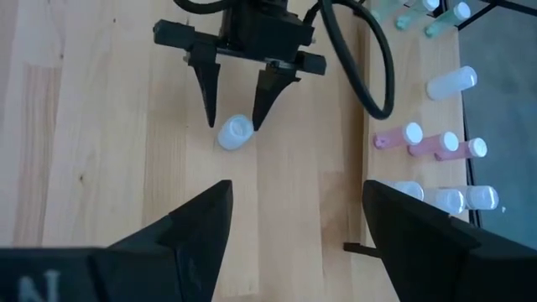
Query: Does the white bottle located at 454,82 stretch wider than 0.065m?
Result: No.
Query: Find the depth of the white ribbed cap located at 448,137.
Result: 0.354m.
